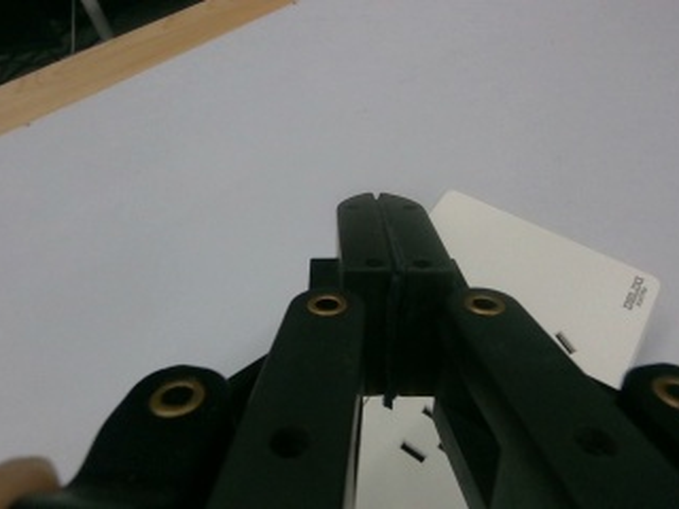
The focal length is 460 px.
From the lens, the spot at pixel 402,253 is about 9 cm away.
Comparing the strip at 573,295 with the spot at pixel 416,367, the object at greater depth is the strip at 573,295.
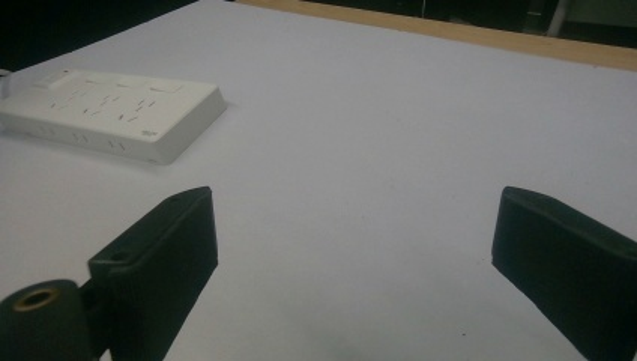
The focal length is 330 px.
From the lens, the spot at pixel 445,276 is about 17 cm away.
Comparing the spot at pixel 191,316 with the strip at 113,113, the object at greater depth is the strip at 113,113.
